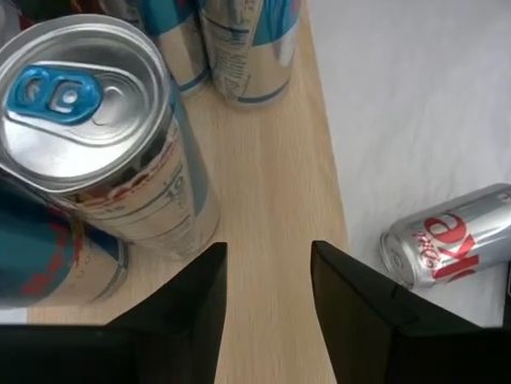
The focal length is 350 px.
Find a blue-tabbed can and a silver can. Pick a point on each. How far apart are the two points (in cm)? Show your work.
Blue-tabbed can: pixel (248, 26), depth ≈ 15.6 cm
Silver can: pixel (484, 228), depth ≈ 28.2 cm
Offset in the image plane ≈ 22.6 cm
Depth offset = 28.2 − 15.6 = 12.6 cm
Total distance = √(offset in the image plane² + depth offset²) = √(22.6² + 12.6²) = 25.9 cm
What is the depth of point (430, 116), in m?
0.379
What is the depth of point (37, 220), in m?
0.124
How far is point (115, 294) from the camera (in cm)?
20.6
